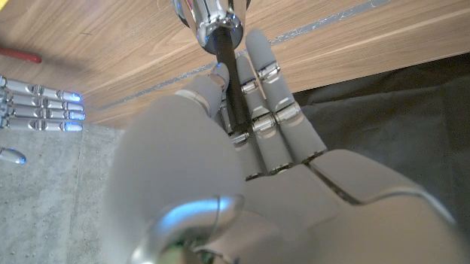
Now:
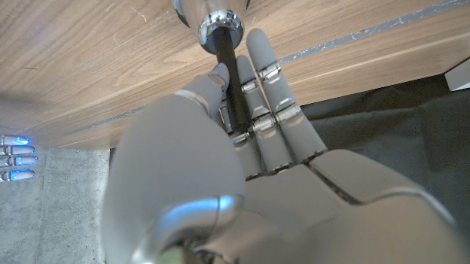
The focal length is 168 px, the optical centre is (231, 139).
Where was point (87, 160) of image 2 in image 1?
[115, 138]
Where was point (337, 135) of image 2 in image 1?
[353, 115]
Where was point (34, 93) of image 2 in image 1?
[84, 60]
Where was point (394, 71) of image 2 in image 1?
[416, 46]
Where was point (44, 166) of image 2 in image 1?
[80, 139]
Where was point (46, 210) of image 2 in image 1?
[81, 177]
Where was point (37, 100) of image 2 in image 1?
[85, 68]
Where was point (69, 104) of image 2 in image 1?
[110, 73]
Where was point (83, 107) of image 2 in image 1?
[121, 77]
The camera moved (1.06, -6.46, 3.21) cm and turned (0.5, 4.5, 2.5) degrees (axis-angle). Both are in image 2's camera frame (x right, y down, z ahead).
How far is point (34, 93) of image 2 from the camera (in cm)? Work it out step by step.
Match in image 1: (84, 60)
Lens distortion: small, but non-square pixels can throw off triangulation
Depth by eye ≈ 31.9 cm
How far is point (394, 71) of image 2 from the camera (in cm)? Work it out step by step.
Match in image 1: (416, 46)
Lens distortion: small, but non-square pixels can throw off triangulation
Depth by eye ≈ 38.3 cm
